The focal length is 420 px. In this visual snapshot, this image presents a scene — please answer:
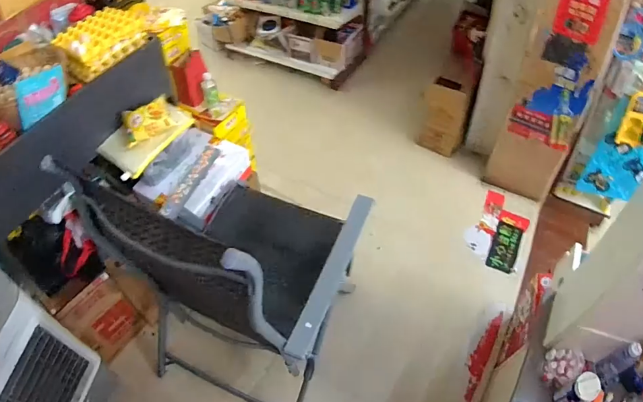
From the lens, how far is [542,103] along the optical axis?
1568mm

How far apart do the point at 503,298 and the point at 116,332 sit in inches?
61.50

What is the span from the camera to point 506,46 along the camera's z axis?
1.58m

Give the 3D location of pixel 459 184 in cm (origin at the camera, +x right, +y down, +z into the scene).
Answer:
(79.6, -7.6, 231.4)

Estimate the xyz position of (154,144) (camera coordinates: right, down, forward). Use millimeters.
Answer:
(-564, -177, 1311)

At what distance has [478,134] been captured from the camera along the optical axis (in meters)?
2.05

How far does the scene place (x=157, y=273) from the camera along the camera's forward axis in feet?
3.58

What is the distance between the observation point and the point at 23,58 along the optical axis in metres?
1.16

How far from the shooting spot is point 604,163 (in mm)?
1660

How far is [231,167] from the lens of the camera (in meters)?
1.54

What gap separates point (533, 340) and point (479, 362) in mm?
684

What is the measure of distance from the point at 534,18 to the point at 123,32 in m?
1.57

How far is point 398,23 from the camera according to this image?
10.047ft

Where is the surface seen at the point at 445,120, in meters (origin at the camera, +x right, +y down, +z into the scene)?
(0.679, -0.426, 2.166)

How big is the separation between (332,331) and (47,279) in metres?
1.12

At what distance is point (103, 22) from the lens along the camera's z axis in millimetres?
1283

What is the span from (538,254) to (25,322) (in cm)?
209.2
